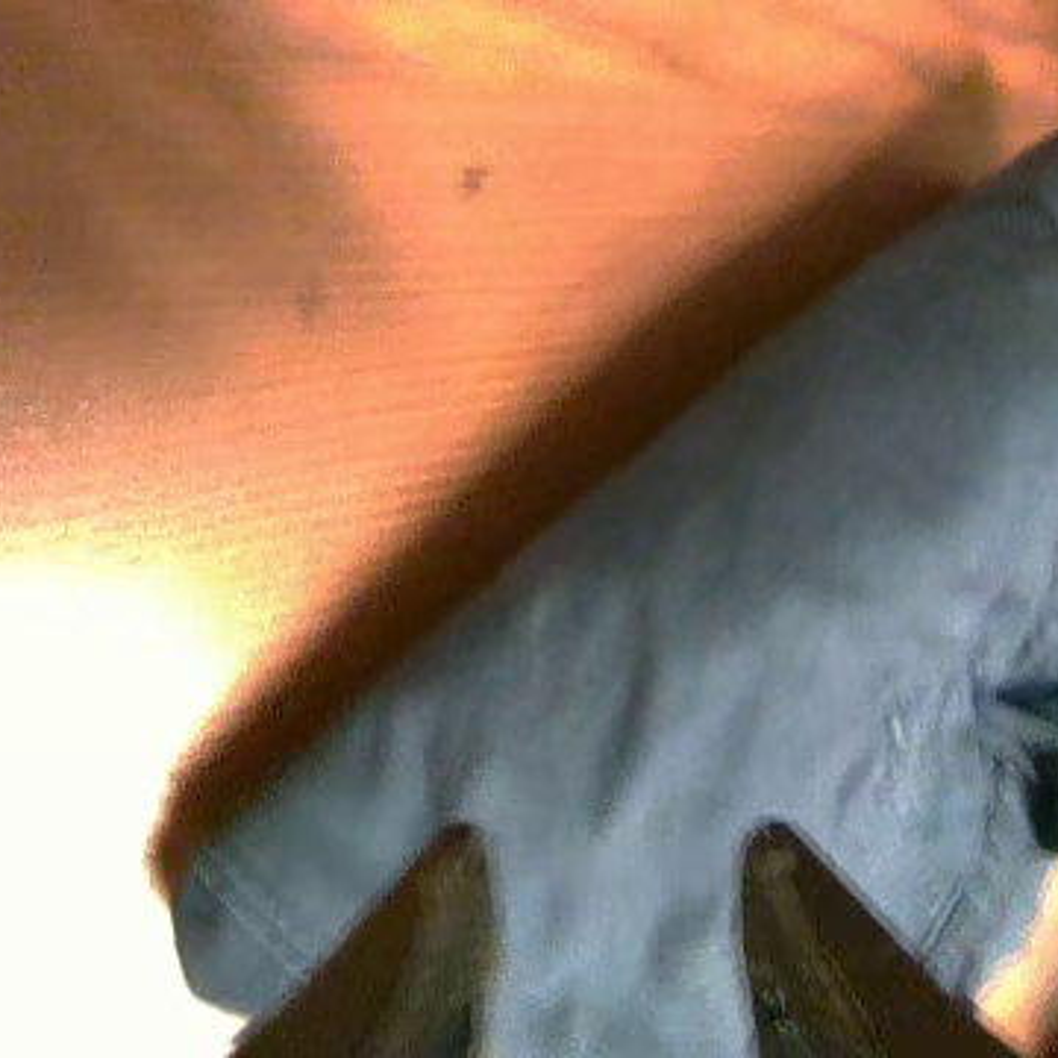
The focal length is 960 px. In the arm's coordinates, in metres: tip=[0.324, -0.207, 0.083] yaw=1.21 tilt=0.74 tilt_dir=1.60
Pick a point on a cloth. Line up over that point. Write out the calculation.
Cloth: pixel (724, 636)
Where the gripper would land: (263, 641)
Gap right in the picture ≈ 0.069 m
Gap up in the picture ≈ -0.002 m
Picture right, in the arm's axes = (cos(yaw), sin(yaw)) = (cos(1.21), sin(1.21)) = (0.353, 0.936)
Picture up, in the arm's axes = (-sin(yaw), cos(yaw)) = (-0.936, 0.353)
Move = gap right * picture right + gap up * picture up = 0.069 * (0.353, 0.936) + (-0.002) * (-0.936, 0.353) = (0.026, 0.064) m
Target = tip + move = (0.324, -0.207) + (0.026, 0.064) = (0.350, -0.143) m
Distance to move = sqrt(0.026^2 + 0.064^2) = 0.069 m
Lined up already (within 0.02 m)? 0.069 >= 0.02, so no
